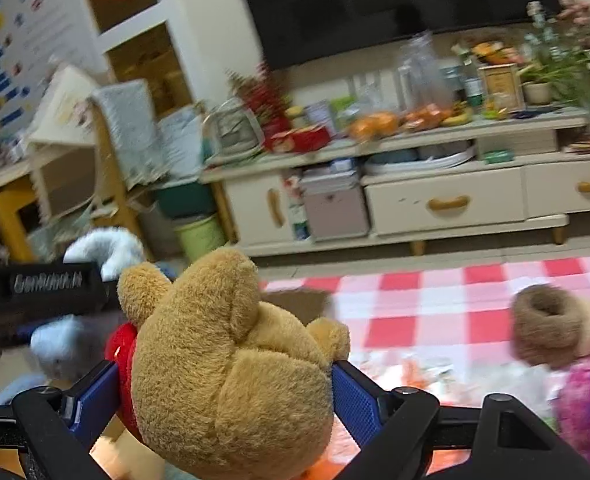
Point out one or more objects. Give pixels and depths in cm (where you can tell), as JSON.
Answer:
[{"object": "tabletop", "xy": [423, 297], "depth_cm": 43.2}, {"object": "brown woven ring", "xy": [551, 318]}, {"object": "slipper", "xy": [103, 251]}, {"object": "brown teddy bear", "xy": [231, 379], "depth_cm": 10.5}]

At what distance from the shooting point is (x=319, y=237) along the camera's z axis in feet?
4.745

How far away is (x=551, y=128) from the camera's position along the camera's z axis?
109.3cm

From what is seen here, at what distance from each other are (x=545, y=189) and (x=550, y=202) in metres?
0.044

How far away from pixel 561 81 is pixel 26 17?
2476 mm

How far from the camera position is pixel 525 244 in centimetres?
125.2

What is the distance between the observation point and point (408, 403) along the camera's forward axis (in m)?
0.089

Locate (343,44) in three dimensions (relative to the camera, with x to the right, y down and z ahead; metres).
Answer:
(0.185, -0.678, 1.402)

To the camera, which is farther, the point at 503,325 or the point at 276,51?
the point at 276,51

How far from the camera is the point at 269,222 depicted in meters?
1.522

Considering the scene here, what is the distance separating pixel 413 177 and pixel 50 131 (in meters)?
1.222

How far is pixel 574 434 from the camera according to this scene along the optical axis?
0.173m

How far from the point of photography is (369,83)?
1.476m

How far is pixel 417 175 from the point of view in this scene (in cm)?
126.8

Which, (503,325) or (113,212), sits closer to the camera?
(503,325)

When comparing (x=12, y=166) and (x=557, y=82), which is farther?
(x=12, y=166)

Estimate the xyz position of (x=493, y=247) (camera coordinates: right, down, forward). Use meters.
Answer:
(0.644, 0.016, 1.296)

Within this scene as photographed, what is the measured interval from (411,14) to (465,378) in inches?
53.85
